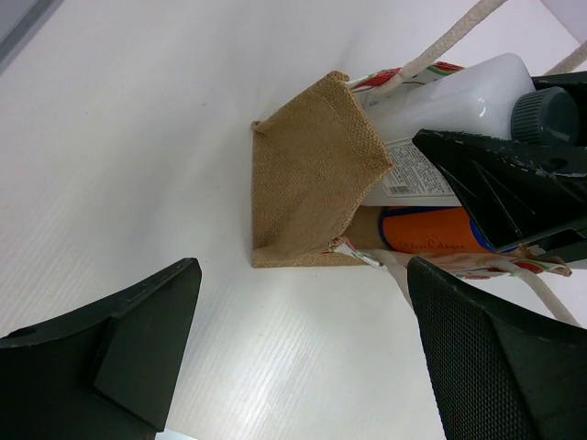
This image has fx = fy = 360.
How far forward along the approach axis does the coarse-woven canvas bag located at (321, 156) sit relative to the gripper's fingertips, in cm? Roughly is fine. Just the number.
13

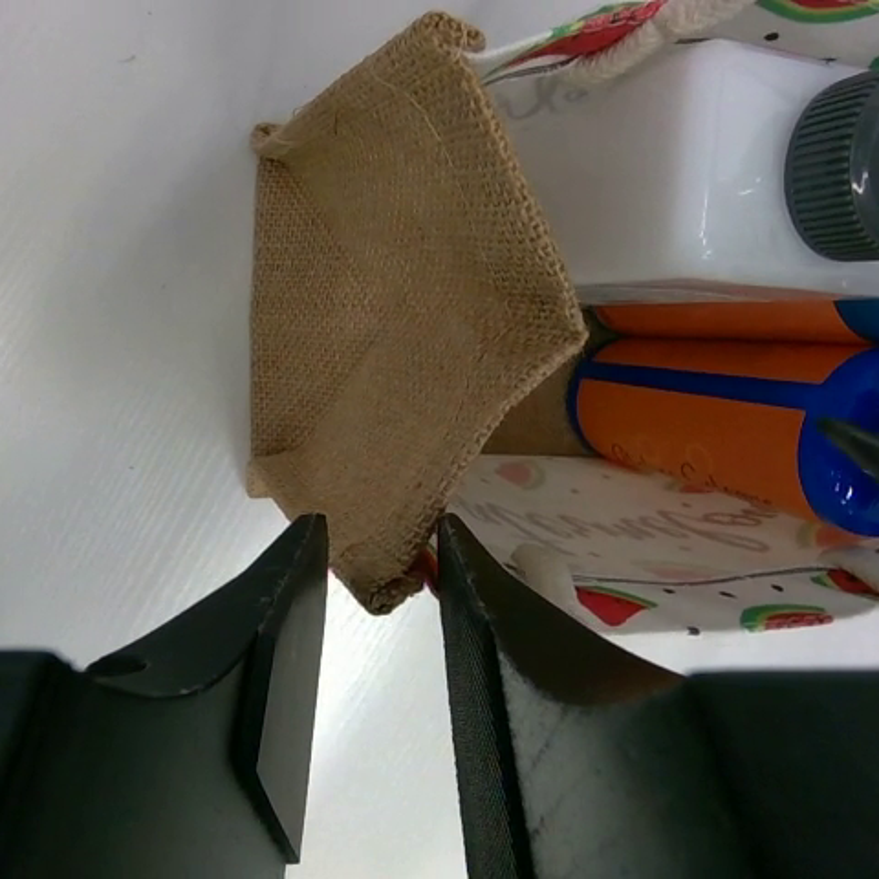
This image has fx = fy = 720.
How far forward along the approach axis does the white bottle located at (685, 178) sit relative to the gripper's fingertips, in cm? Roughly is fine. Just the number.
5

